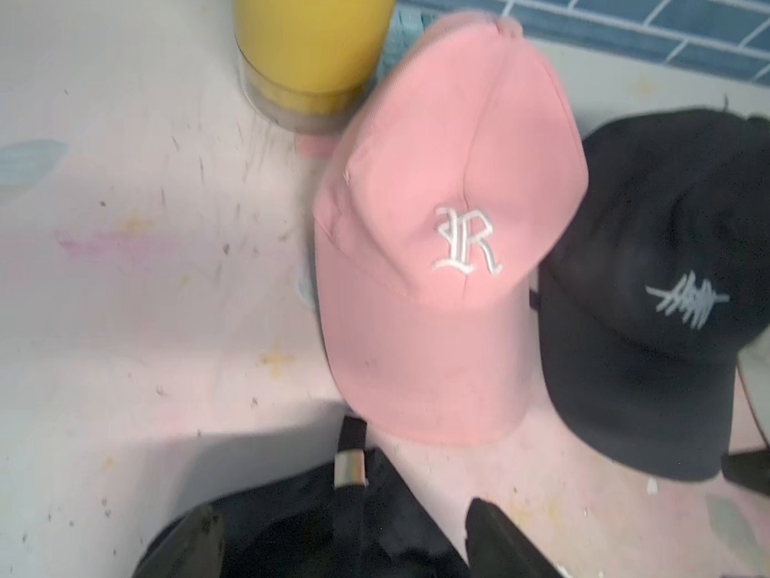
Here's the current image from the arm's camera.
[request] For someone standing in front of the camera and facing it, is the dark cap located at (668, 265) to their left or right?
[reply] left
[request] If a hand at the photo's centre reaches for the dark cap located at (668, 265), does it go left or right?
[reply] right
